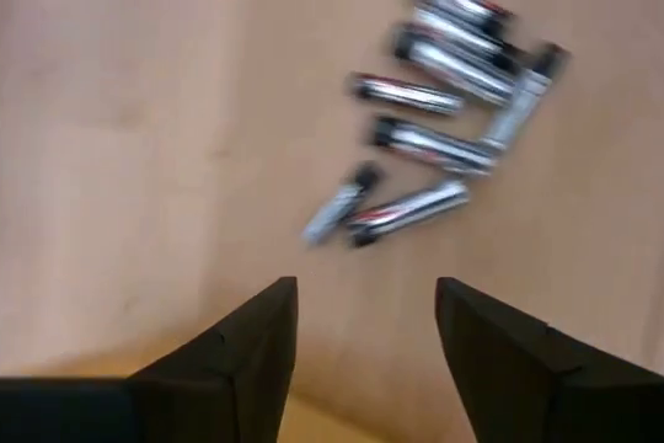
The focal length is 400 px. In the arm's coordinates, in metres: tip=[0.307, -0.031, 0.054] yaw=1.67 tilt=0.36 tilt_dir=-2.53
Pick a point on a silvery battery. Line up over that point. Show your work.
Silvery battery: at (373, 223)
Spot straight below the gripper: (389, 264)
Error right in the picture ≈ -0.006 m
Error up in the picture ≈ 0.018 m
Picture right, in the arm's axes = (cos(yaw), sin(yaw)) = (cos(1.67), sin(1.67)) = (-0.099, 0.995)
Picture up, in the arm's axes = (-sin(yaw), cos(yaw)) = (-0.995, -0.099)
Move = error right × picture right + error up × picture up = -0.006 × (-0.099, 0.995) + 0.018 × (-0.995, -0.099) = (-0.017, -0.008) m
Goal = tip + move = (0.307, -0.031) + (-0.017, -0.008) = (0.290, -0.039) m
Distance to move = √((-0.017)² + (-0.008)²) = 0.019 m
Lined up before moving (within 0.02 m)? 0.019 < 0.02, so yes
